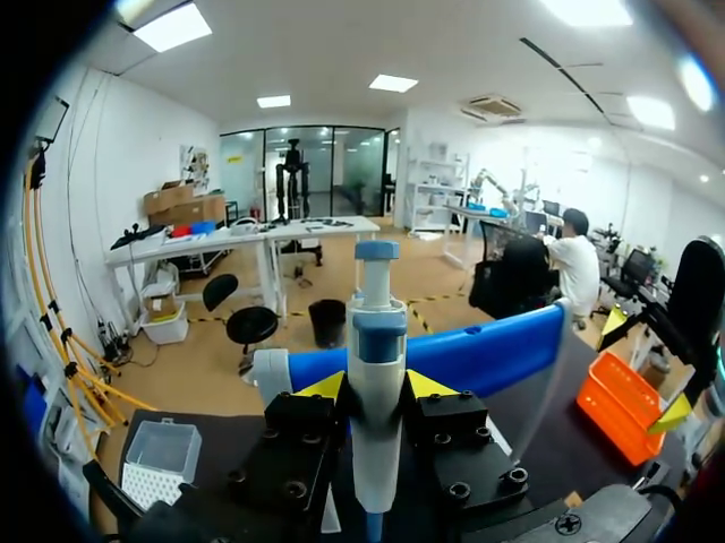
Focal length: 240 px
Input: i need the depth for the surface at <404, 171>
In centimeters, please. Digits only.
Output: 433.8
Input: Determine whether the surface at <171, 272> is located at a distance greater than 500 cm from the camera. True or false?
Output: false
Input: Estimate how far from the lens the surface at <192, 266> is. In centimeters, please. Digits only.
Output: 230.8
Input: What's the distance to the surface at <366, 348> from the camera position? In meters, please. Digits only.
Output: 0.088
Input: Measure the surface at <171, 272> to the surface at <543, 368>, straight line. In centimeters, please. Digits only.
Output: 305.6
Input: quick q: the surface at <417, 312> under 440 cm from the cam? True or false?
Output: true
